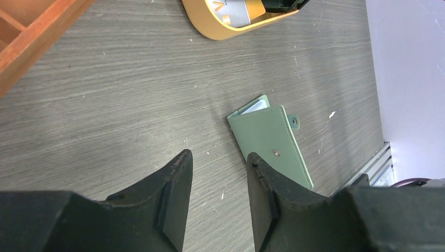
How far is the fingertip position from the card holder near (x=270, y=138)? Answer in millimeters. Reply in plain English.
approx 108mm
